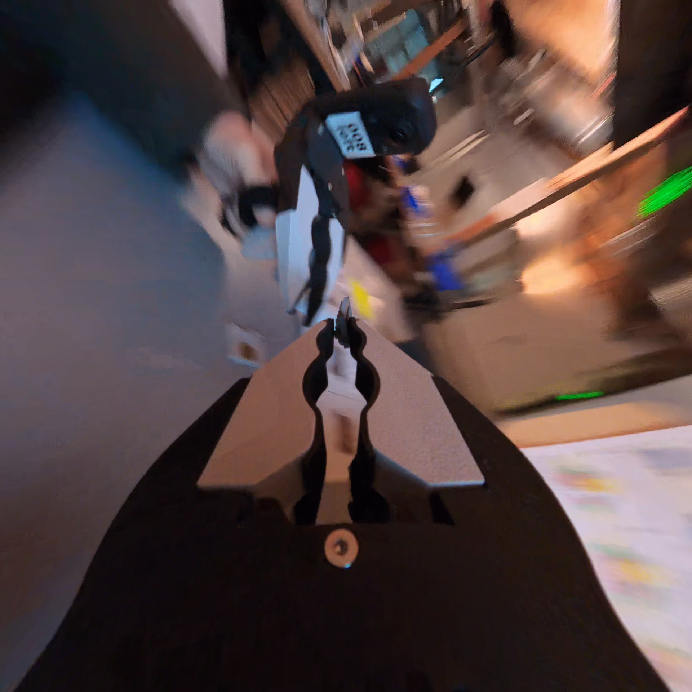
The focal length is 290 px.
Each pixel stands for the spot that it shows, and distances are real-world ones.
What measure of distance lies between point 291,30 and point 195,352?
1.516 meters

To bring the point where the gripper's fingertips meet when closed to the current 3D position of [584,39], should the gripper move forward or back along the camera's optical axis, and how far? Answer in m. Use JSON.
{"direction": "forward", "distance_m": 3.390}

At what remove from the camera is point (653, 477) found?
1.189 ft

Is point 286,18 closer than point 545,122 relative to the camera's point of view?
Yes

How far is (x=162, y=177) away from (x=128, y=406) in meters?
0.208

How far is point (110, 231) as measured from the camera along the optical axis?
0.195 metres

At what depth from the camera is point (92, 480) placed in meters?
0.139

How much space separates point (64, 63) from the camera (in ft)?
0.686

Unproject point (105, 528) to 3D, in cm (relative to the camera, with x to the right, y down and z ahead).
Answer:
(-11.3, 8.6, 13.7)

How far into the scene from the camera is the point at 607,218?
3.881 m

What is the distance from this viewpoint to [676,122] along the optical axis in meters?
2.534

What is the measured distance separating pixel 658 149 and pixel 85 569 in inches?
180.49

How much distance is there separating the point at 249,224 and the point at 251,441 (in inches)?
7.62

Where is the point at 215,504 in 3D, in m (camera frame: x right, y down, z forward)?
(-0.027, 0.033, 0.061)

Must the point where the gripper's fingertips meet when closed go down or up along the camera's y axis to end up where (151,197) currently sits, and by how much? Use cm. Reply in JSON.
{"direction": "up", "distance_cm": 10.8}

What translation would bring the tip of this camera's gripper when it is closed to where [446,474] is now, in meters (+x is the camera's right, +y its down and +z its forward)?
(0.025, 0.042, -0.087)

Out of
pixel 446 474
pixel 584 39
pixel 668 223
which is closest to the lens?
pixel 446 474

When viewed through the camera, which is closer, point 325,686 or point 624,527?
point 325,686

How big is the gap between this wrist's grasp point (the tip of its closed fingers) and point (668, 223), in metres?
4.899

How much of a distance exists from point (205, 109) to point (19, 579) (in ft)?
1.006

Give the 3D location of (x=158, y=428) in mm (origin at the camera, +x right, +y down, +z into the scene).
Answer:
(-112, 49, 172)

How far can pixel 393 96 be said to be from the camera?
19.7 centimetres

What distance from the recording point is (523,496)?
0.202 ft

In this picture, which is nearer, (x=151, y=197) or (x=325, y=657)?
(x=325, y=657)

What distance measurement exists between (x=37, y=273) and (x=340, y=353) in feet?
1.008

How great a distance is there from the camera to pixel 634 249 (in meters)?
3.740

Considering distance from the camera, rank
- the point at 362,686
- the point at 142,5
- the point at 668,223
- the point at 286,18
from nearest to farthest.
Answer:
the point at 362,686, the point at 142,5, the point at 286,18, the point at 668,223
